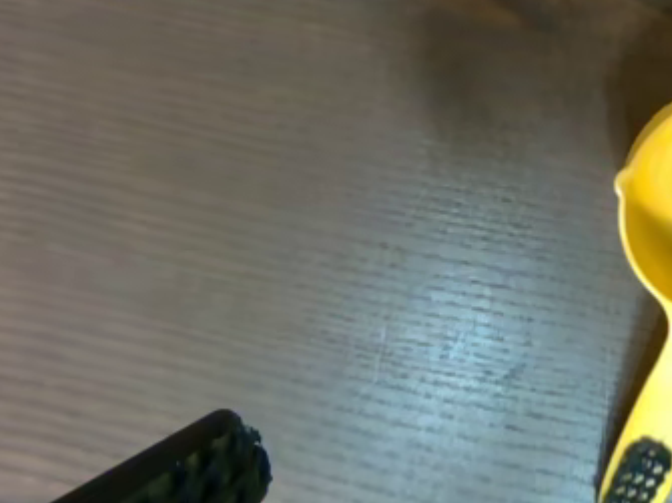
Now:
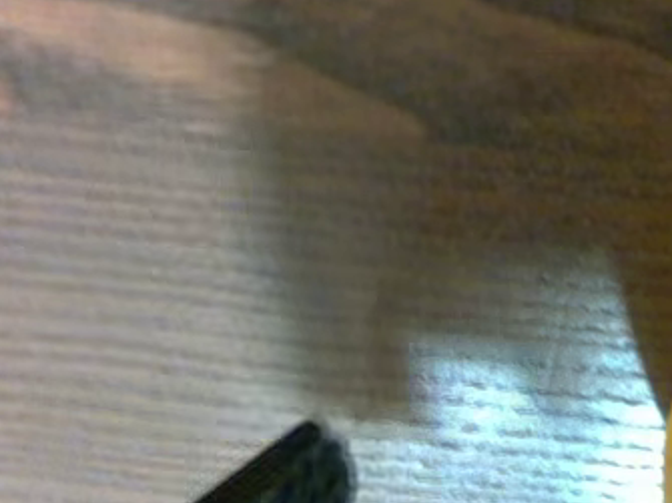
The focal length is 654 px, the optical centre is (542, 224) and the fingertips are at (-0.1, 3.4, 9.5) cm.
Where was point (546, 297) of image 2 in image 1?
[569, 113]
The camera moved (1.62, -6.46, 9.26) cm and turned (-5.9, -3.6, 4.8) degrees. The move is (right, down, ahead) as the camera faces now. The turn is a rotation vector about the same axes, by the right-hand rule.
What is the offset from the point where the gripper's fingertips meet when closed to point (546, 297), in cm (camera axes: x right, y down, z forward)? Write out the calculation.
In image 1: (569, 113)
Lens distortion: small
Corrected for the turn = (569, 113) rotated by (5.9, 3.6, -4.8) degrees = (599, 38)
Parallax in y = 38 - 297 = -259 px
Pixels from centre = 38 - 224 = -186 px
Depth = (focal length * move down - pixels from centre * move ahead) / parallax = (654 * (-6.46) - (-186) * 9.26) / (-259) = (-4224.84 - (-1722.36)) / (-259) = -2502.48 / (-259) = 9.7 cm
Right of the camera = (x - centre x) * depth / focal length = (546 - 542) * 9.7 / 654 = 0.1 cm
Down from the camera = (y - centre y) * depth / focal length = (297 - 224) * 9.7 / 654 = 1.1 cm
Offset = (right, down, depth) - fingertips = (0.1, 1.1, 9.7) - (-0.1, 3.4, 9.5) = (0.2, -2.3, 0.2) cm
Between the fingers? no
